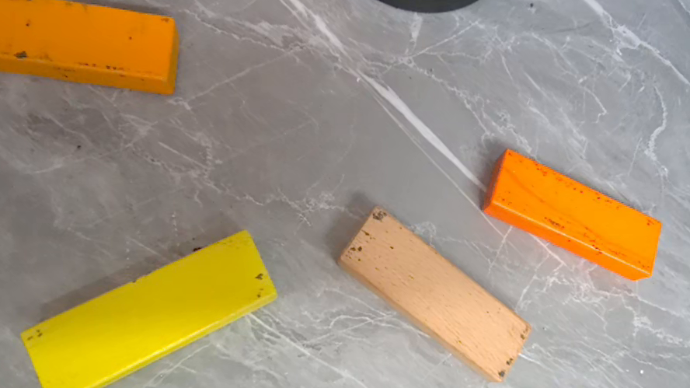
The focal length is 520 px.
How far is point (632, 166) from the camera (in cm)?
28.5
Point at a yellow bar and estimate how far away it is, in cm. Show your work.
Pixel: (89, 345)
Opposite edges: (133, 282), (166, 354)
Apparent size = sqrt((166 - 133)^2 + (354 - 282)^2) = 79 px
Physical size ≈ 2.9 cm
Distance = focal length * physical size / apparent size = 520 * 2.9 / 79 = 19.1 cm
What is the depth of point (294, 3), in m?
0.26
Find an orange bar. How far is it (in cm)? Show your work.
Pixel: (535, 199)
Opposite edges: (494, 179), (655, 253)
Apparent size = sqrt((655 - 494)^2 + (253 - 179)^2) = 177 px
Physical size ≈ 9.0 cm
Distance = focal length * physical size / apparent size = 520 * 9.0 / 177 = 26.4 cm
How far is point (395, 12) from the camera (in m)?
0.27
